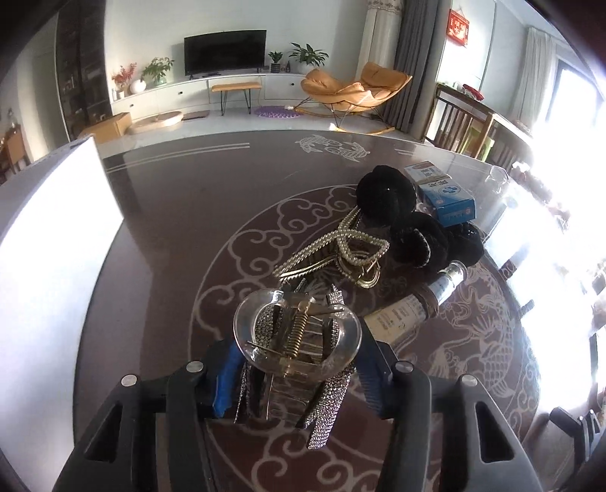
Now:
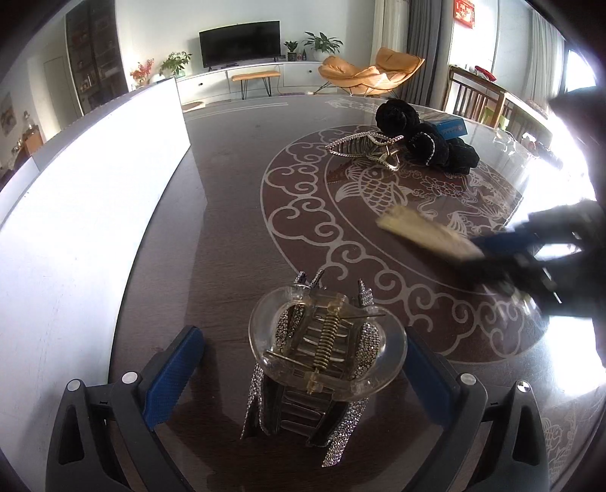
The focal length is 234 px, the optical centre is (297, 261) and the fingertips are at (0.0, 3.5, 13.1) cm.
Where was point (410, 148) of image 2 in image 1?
[397, 242]
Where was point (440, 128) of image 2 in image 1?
[442, 213]
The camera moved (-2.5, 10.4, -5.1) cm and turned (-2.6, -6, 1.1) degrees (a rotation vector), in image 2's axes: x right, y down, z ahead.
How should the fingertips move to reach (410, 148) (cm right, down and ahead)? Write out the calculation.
Same point in image 1: (397, 242)
Lens distortion: too large to triangulate
Depth ≈ 20.5 cm
Right of the camera ≈ 12.0 cm
Down from the camera ≈ -11.9 cm
Offset = (right, down, depth) − fingertips = (12.0, -11.9, 20.5) − (0.0, 3.5, 13.1) = (12.0, -15.4, 7.4) cm
Between the fingers? no
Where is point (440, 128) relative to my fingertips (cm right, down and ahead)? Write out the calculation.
Same point in image 1: (442, 213)
Lens distortion: too large to triangulate
Depth ≈ 19.5 cm
Right of the camera ≈ 16.2 cm
Down from the camera ≈ -15.1 cm
Offset = (right, down, depth) − fingertips = (16.2, -15.1, 19.5) − (0.0, 3.5, 13.1) = (16.2, -18.6, 6.4) cm
Between the fingers? no
